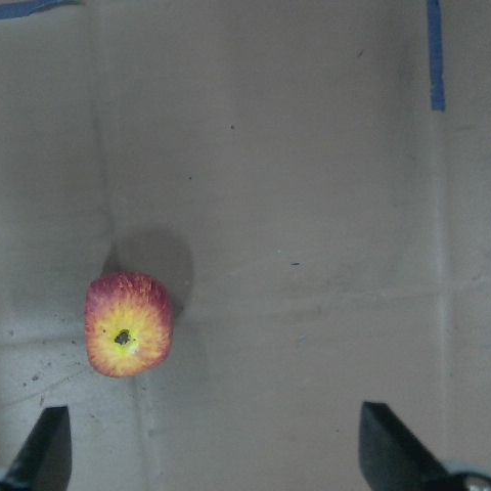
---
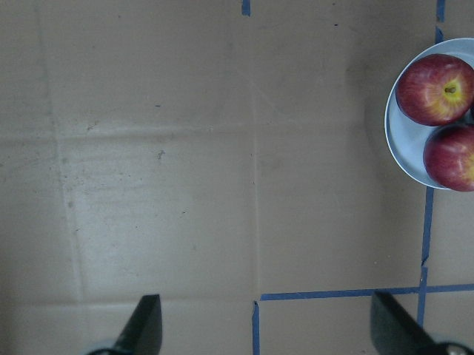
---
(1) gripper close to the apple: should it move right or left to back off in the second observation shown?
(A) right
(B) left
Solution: B
